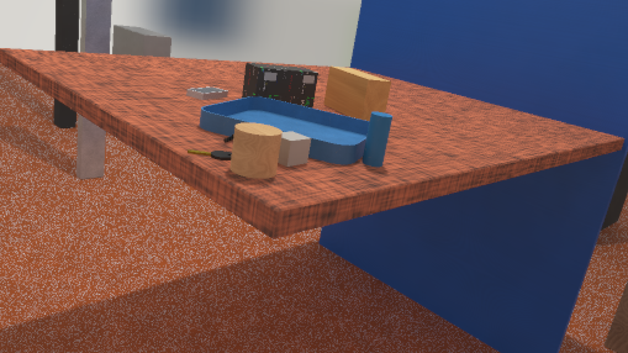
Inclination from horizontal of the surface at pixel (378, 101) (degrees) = 90
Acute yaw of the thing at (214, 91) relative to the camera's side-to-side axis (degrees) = 61
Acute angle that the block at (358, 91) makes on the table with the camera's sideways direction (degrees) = 62
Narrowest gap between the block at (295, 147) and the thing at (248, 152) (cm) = 2.2
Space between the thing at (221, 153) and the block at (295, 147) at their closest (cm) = 4.2
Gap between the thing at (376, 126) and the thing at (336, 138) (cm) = 0.6
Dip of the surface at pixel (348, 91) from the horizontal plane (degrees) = 90
